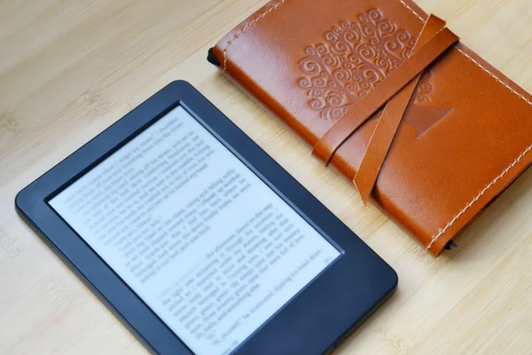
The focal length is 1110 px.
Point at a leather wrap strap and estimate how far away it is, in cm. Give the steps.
Pixel: (392, 111)
Endpoints: (326, 164), (443, 22)
Apparent size = sqrt((443 - 326)**2 + (164 - 22)**2) = 184 px
Real size ~ 10.4 cm
Distance = focal length * real size / apparent size = 1110 * 10.4 / 184 = 62.7 cm
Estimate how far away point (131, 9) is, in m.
0.679
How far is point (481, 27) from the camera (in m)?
0.680
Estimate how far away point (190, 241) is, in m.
0.608
